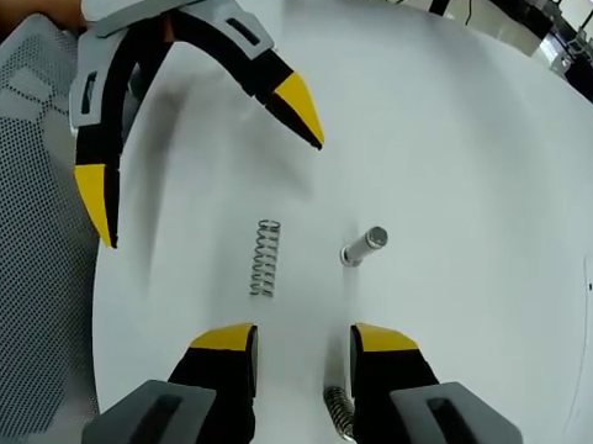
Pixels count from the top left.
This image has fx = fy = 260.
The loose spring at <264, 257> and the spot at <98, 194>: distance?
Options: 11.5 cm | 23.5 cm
11.5 cm
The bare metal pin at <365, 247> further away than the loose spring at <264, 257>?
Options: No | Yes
No
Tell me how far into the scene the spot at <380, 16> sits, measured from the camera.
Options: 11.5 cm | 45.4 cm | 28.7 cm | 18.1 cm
28.7 cm
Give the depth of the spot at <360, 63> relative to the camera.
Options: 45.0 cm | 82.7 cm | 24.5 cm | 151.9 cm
24.5 cm
